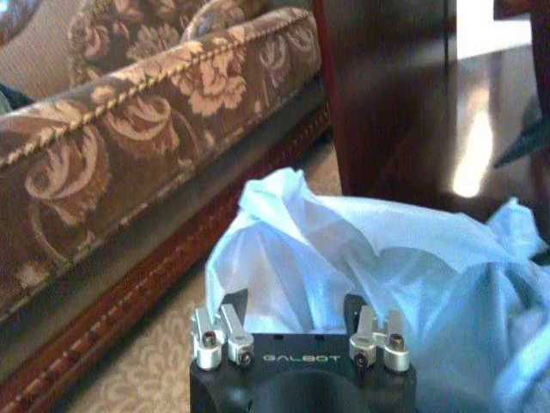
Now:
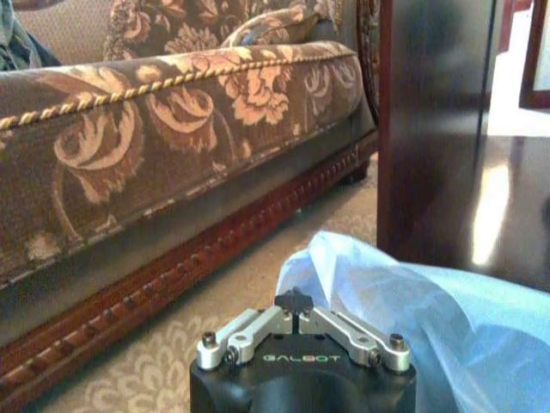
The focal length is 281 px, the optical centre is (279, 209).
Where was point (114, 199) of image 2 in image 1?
[90, 217]
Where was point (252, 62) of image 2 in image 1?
[203, 54]
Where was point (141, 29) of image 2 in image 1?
[100, 43]
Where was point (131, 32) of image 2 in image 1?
[91, 48]
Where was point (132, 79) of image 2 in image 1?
[88, 104]
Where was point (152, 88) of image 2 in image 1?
[108, 107]
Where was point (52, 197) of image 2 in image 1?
[33, 230]
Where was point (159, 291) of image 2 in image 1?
[150, 287]
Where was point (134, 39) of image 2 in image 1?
[95, 54]
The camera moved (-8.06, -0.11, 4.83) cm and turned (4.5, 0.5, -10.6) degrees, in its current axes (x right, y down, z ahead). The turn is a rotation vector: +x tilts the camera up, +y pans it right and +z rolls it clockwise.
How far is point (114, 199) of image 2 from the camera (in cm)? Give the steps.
Same point in image 1: (90, 217)
Lens distortion: small
Corrected for the turn = (90, 217) rotated by (-4.5, -0.5, 10.6) degrees = (86, 204)
Shift in x = 86 − 114 = -28 px
Pixels from centre = 86 − 279 = -193 px
Depth = (focal length × move right − pixels from centre × move ahead) ÷ shift = (281 × (-8.06) − (-193) × 4.83) ÷ (-28) = (-2264.86 − (-932.19)) ÷ (-28) = -1332.67 ÷ (-28) = 47.6 cm
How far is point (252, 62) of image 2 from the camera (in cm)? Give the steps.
Same point in image 1: (203, 54)
Lens distortion: small, but non-square pixels can throw off triangulation
Estimated depth ≈ 68.5 cm
